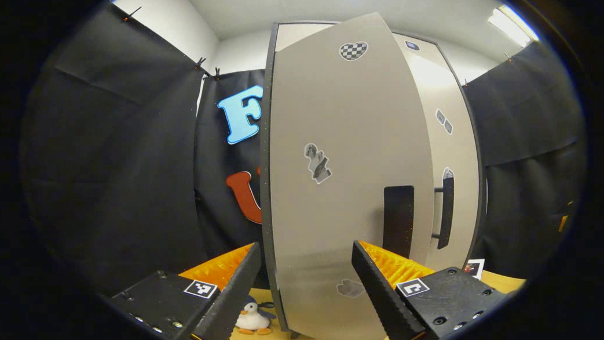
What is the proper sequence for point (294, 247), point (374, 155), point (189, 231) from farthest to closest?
point (189, 231) > point (294, 247) > point (374, 155)

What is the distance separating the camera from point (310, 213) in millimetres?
297

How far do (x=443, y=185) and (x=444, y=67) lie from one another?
41.7cm

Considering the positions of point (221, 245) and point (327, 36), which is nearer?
point (327, 36)

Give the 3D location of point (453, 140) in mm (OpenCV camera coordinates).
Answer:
(321, -69, 297)

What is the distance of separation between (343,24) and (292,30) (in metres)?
0.158

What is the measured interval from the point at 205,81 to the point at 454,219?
1.292 metres

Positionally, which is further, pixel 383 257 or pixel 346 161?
pixel 346 161

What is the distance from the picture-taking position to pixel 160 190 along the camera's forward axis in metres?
0.613

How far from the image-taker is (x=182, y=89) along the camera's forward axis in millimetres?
699

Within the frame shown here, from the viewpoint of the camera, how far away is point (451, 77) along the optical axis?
1.056 ft

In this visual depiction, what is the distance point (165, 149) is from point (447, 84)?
3.372 ft

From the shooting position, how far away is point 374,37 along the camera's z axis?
0.728 ft

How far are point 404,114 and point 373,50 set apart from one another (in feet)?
0.451

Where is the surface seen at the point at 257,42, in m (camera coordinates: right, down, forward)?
(-0.434, -1.329, 1.311)

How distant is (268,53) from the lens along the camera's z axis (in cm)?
34.5

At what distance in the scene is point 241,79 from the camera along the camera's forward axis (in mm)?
915

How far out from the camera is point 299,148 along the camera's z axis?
30.8cm

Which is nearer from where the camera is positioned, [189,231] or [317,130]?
[317,130]

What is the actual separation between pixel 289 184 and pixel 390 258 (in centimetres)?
22.6

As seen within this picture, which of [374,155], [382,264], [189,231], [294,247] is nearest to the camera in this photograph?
[382,264]

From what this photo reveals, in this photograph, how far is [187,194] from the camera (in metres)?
0.787

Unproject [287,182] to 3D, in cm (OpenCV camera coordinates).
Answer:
(-2.5, 2.4, 31.5)
